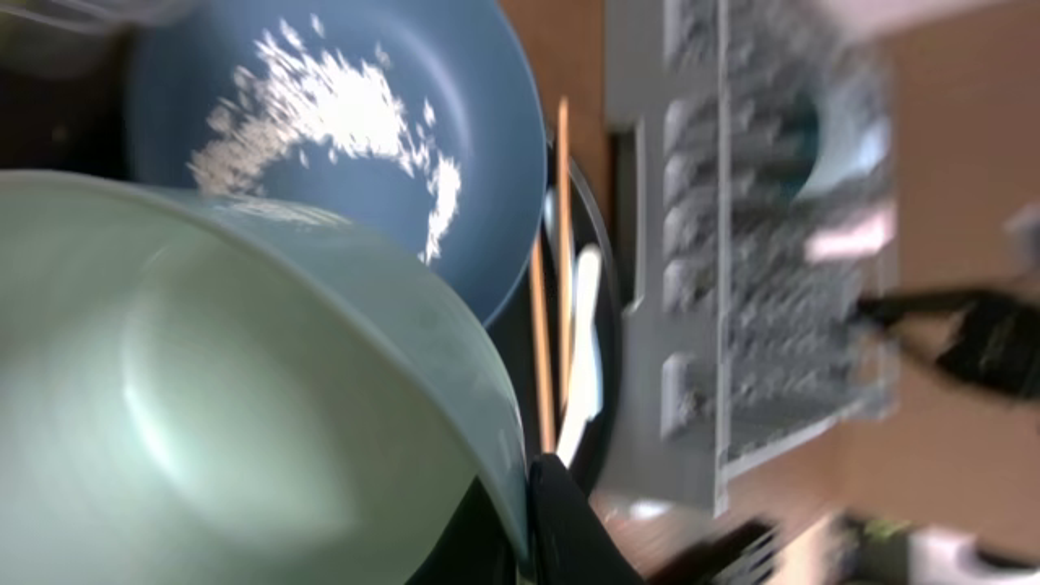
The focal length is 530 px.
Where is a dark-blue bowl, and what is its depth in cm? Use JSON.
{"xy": [348, 106], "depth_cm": 26.3}
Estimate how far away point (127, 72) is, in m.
0.209
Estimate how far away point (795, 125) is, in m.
0.523
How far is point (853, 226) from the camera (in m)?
0.648
